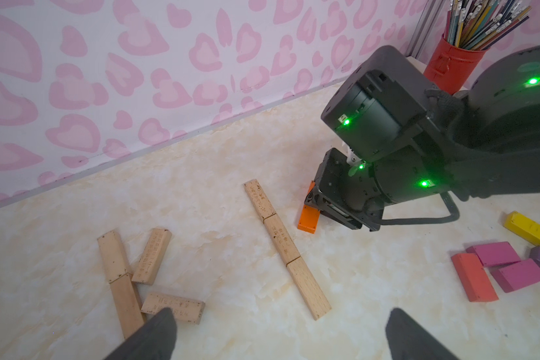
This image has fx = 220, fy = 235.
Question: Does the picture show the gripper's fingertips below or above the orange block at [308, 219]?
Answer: below

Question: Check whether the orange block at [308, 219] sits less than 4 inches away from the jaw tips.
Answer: no

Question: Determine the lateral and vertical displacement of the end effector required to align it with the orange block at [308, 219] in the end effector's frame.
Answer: 1.6 inches to the right and 3.6 inches down

